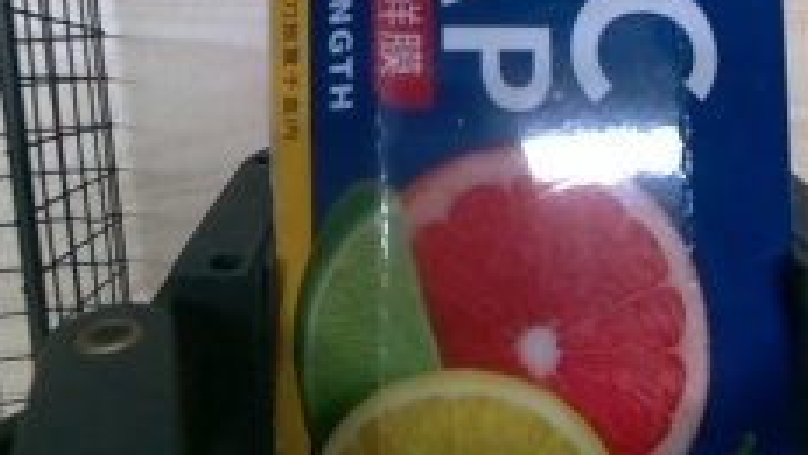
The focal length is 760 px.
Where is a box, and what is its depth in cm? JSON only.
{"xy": [536, 169], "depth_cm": 7.4}
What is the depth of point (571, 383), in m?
0.072
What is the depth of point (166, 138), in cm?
21.8
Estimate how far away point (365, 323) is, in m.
0.072
